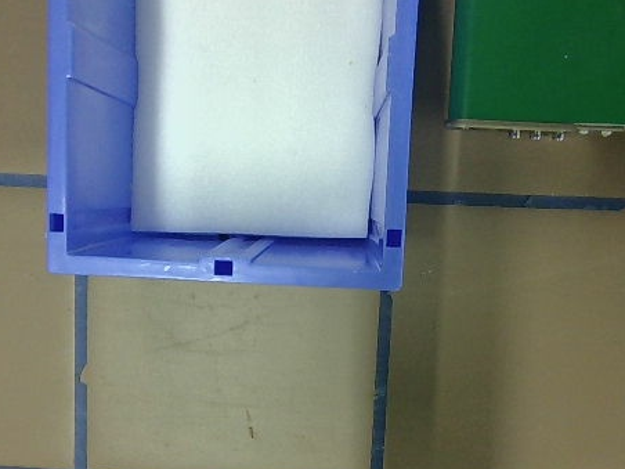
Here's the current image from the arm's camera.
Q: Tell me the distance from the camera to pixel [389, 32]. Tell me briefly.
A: 38.8 centimeters from the camera.
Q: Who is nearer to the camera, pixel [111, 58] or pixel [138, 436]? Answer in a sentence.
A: Pixel [111, 58] is nearer the lens.
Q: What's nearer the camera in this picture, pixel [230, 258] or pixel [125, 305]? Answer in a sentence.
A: Pixel [230, 258] is closest.
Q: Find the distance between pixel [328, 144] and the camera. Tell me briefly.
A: 45.3 centimeters from the camera.
